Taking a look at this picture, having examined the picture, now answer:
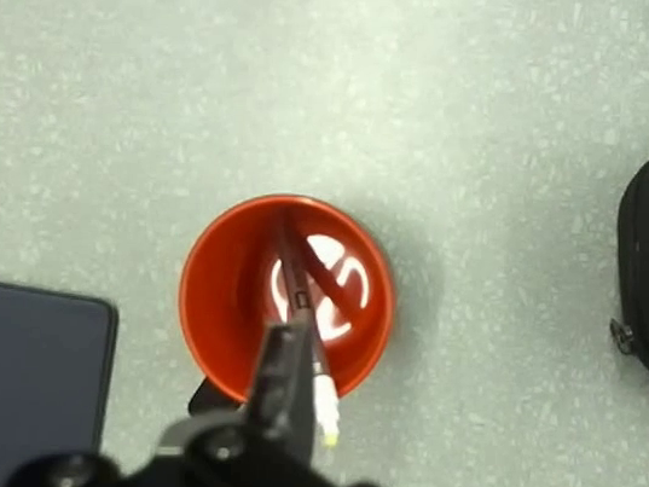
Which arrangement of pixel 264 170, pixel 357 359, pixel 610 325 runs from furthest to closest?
pixel 264 170 > pixel 610 325 > pixel 357 359

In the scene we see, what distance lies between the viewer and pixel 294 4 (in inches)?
17.46

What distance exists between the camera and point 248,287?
16.68 inches

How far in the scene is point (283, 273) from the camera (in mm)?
431

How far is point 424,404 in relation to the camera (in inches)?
17.08

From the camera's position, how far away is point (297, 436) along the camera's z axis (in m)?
0.133

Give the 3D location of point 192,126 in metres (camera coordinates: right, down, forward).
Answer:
(-0.066, -0.060, 0.455)

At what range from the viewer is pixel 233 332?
393 millimetres

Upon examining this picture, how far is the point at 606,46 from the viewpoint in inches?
16.33

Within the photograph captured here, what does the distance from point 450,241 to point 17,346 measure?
0.229 m

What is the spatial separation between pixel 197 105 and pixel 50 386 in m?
0.163

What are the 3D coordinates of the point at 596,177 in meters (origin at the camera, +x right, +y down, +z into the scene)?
(0.130, -0.032, 0.417)

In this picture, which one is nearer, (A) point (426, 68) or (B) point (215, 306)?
(B) point (215, 306)

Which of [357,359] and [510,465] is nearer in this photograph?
[357,359]

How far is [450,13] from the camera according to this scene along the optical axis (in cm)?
42.9

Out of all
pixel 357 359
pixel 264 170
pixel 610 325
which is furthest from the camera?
pixel 264 170

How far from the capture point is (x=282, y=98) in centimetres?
44.6

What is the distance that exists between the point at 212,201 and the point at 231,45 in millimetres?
79

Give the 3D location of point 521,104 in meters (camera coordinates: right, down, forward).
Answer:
(0.095, -0.067, 0.423)

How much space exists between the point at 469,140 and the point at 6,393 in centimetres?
27.0

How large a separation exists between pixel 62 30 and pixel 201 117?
8.8cm

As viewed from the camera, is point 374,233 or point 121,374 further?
point 121,374

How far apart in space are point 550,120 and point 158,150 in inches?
7.76
